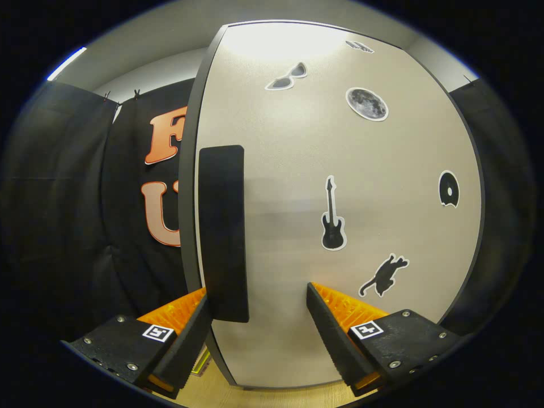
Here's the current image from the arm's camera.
What's the camera's distance to the spot at (x=144, y=291), in millimeters? Leave out the unit.
620
What's the range from the camera to the spot at (x=120, y=255), in millimeters? Leave out the unit.
625
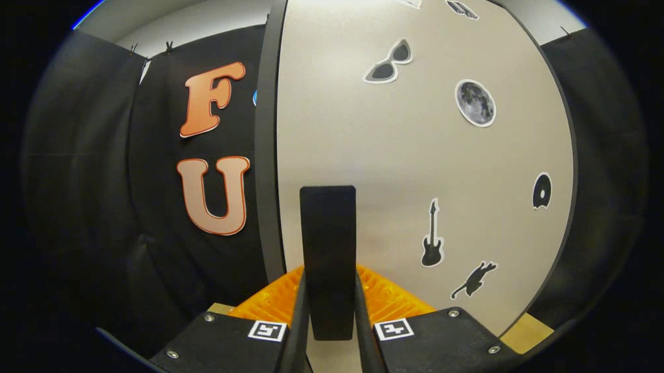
What's the camera's distance to the spot at (x=325, y=142), in millimeters? Leave out the unit.
147
What's the range from the camera to the upright black handle located at (x=328, y=254), in millimeters? Leave out the unit.
114
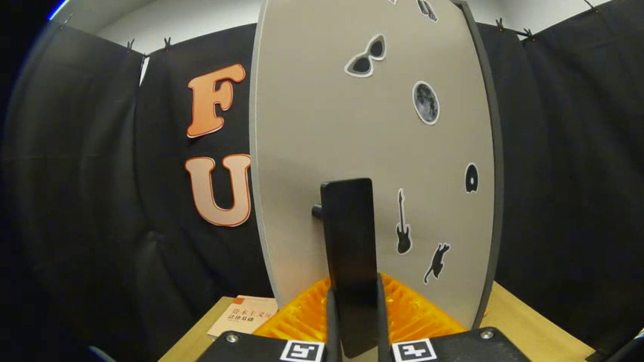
What's the camera's distance to the spot at (x=531, y=42), in millimeters? Leave out the unit.
726
What's the range from the camera to the spot at (x=446, y=325), in millimeters? Leave out the unit.
77
